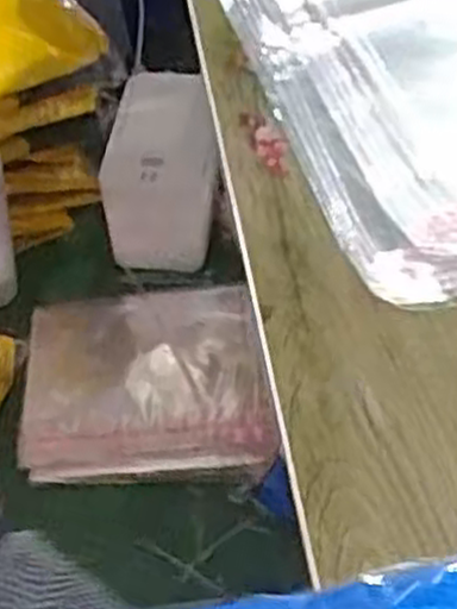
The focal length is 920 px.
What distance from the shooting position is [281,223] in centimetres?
56.9

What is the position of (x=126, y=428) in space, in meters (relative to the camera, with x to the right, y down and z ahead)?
(-0.109, 0.133, 0.973)

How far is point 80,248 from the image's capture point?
1.175m

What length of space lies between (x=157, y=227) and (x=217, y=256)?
81 millimetres

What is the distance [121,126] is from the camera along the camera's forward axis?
3.610 ft

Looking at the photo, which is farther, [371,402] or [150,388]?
[150,388]

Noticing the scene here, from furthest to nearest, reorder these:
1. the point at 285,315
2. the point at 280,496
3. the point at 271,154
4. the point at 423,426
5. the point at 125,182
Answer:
the point at 125,182 > the point at 280,496 > the point at 271,154 > the point at 285,315 > the point at 423,426

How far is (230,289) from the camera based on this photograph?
3.601 ft

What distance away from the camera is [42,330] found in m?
1.085

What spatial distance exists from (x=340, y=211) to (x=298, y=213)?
1.02 inches

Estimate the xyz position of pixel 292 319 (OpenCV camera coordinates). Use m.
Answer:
(0.036, 0.009, 0.525)

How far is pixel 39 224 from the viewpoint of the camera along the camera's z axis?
116.8 centimetres

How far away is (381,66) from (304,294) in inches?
7.69

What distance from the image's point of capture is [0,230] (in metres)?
1.035

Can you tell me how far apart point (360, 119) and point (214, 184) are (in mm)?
474

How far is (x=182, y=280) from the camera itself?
1.130 metres

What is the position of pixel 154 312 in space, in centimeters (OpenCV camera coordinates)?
(-8.9, 1.0, 109.6)

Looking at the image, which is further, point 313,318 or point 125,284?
point 125,284

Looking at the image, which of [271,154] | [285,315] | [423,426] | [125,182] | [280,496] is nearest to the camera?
[423,426]

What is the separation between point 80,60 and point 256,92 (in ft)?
1.379

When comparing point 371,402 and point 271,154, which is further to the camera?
point 271,154

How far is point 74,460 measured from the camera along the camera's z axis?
97.1 centimetres

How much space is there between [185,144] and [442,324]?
1.947 feet
